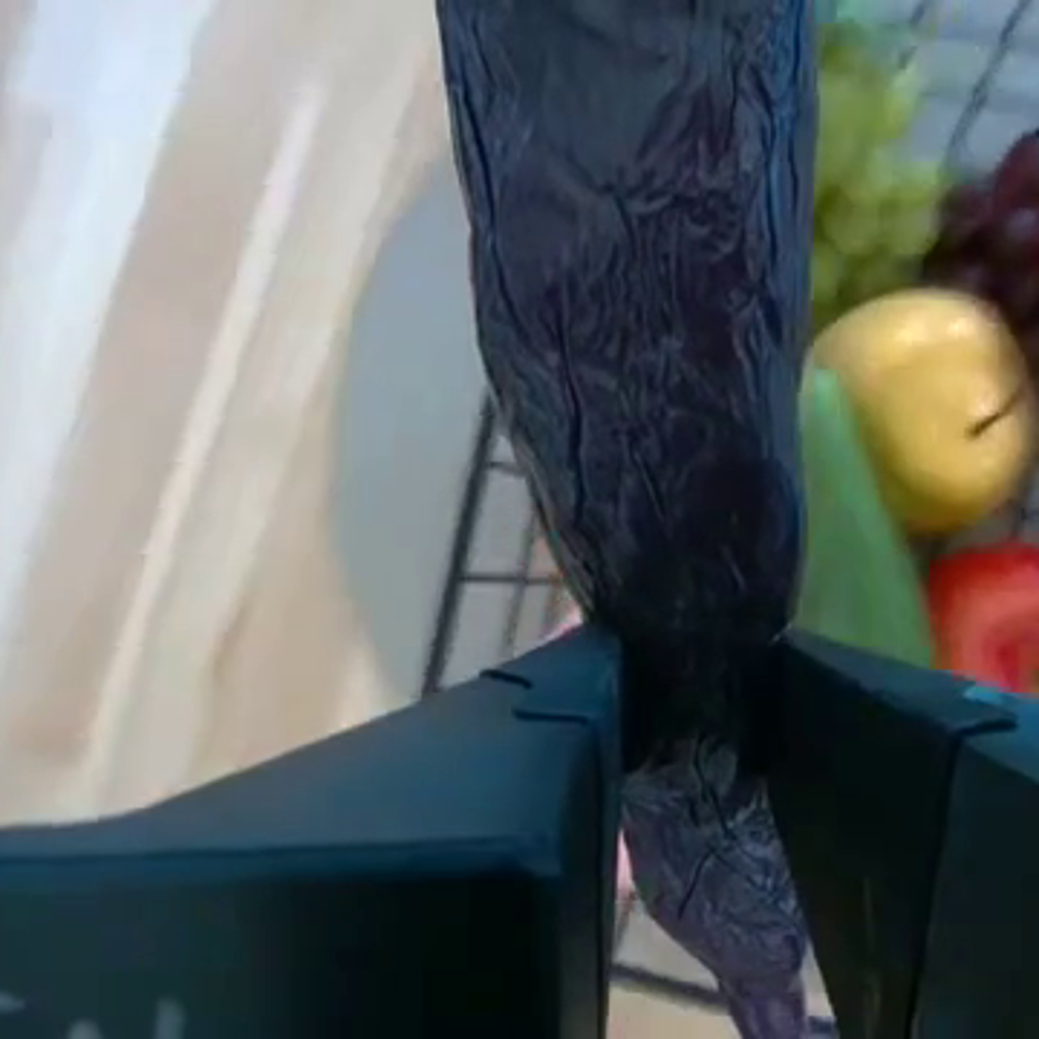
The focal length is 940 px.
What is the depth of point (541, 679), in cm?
8.0
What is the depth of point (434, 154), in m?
0.356
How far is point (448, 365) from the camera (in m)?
0.350
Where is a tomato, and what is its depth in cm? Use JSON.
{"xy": [1014, 593], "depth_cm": 26.2}
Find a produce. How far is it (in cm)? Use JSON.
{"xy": [924, 359], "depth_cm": 26.6}
